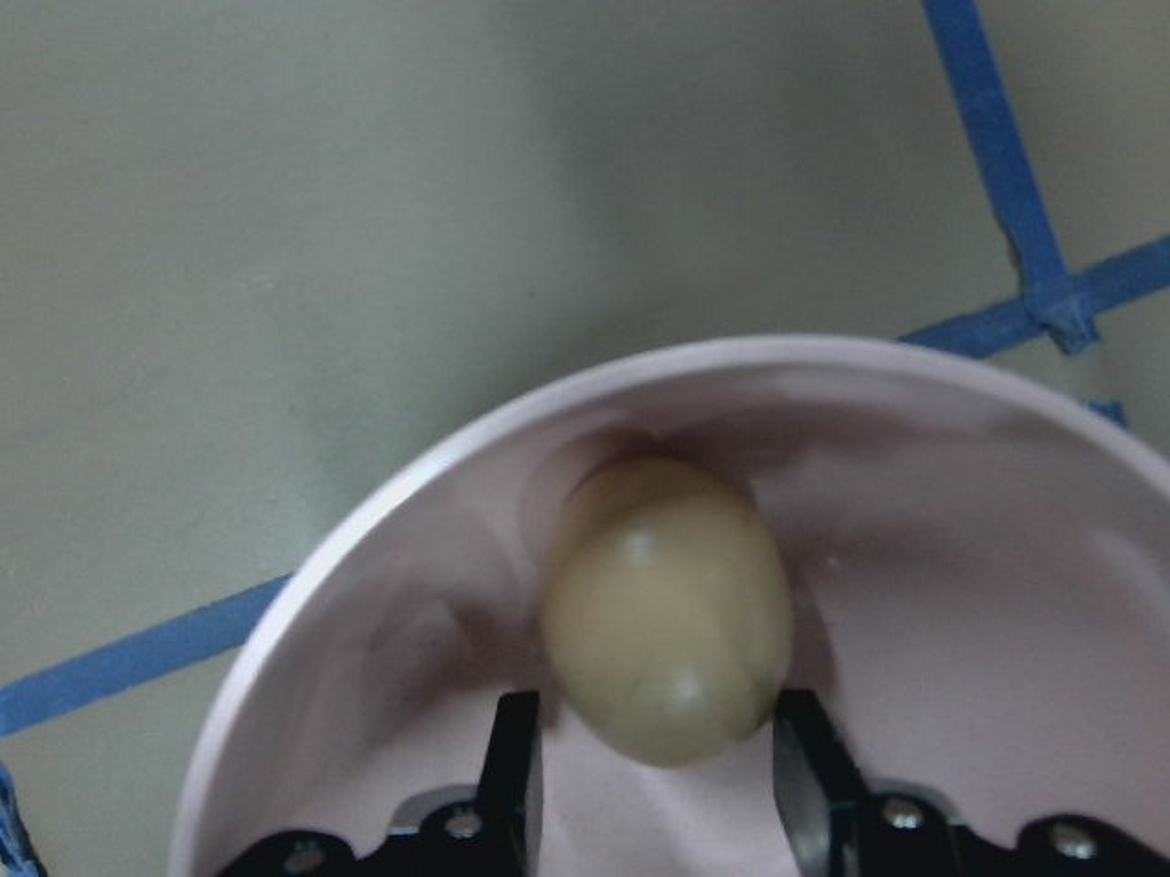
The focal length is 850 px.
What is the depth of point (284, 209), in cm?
16.5
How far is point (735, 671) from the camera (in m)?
0.138
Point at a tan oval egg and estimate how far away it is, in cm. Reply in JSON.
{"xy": [664, 602], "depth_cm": 13.9}
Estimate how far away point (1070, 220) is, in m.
0.170
